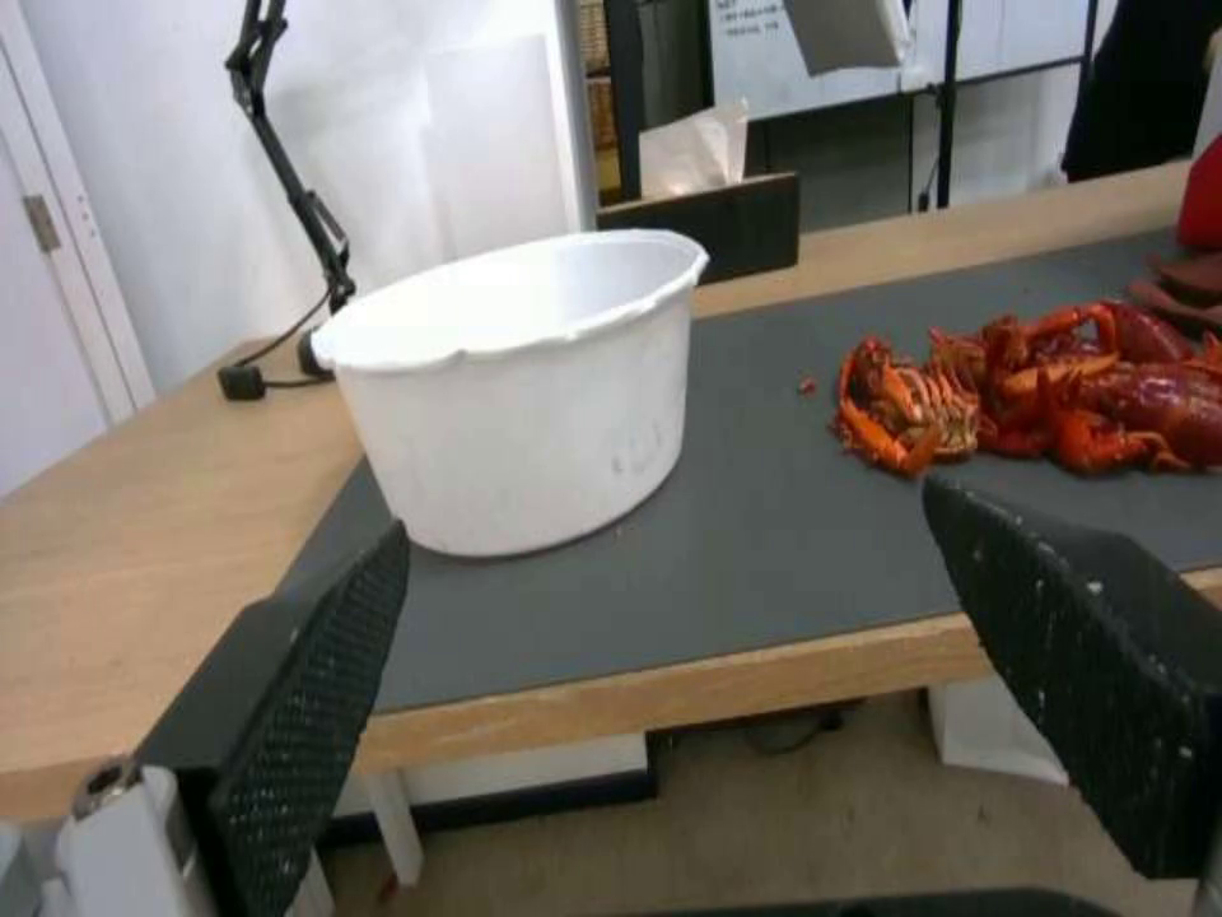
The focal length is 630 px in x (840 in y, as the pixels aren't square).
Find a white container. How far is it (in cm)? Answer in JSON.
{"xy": [511, 377], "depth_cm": 29.2}
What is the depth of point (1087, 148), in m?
1.40
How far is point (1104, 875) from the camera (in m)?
0.94
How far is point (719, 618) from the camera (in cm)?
28.1
